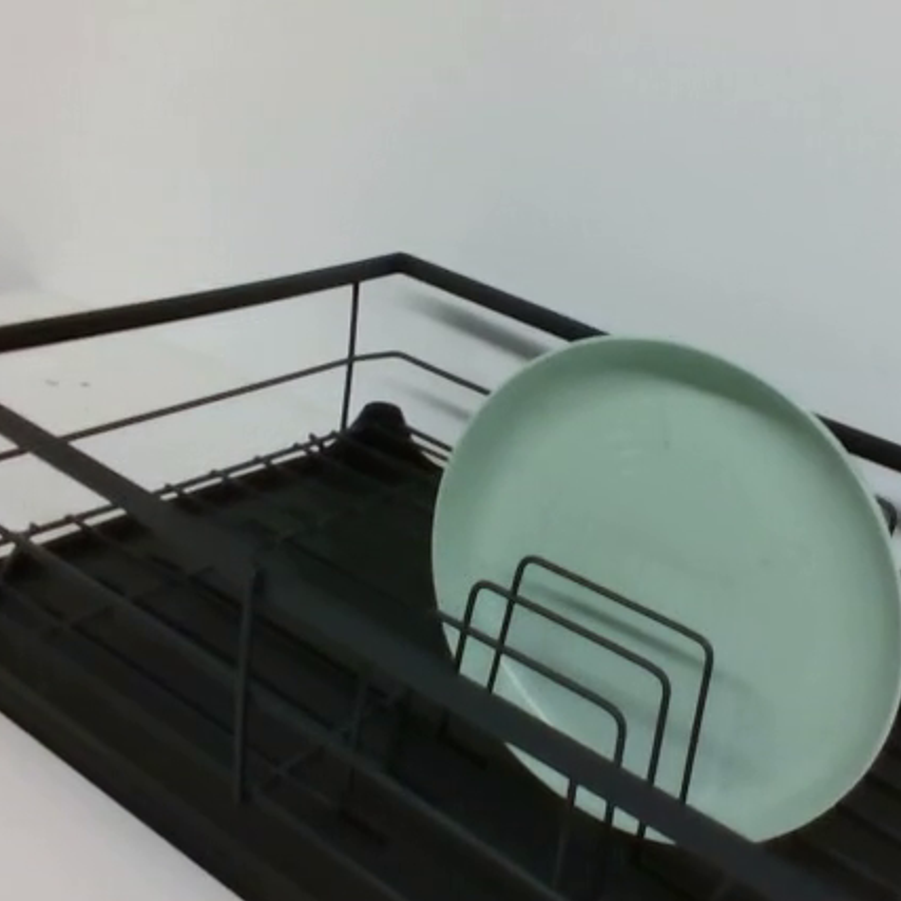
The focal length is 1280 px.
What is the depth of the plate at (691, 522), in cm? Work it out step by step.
Actual span ≈ 18.5 cm
Edges: (460, 440), (899, 692)
Span in the image = √((899 - 460)² + (692 - 440)²) = 506 px
Distance = focal length × actual span / span in the image = 1280 × 18.5 / 506 = 46.8 cm
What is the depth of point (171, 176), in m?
0.804
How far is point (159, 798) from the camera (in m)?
0.453
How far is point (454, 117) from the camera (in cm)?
68.2
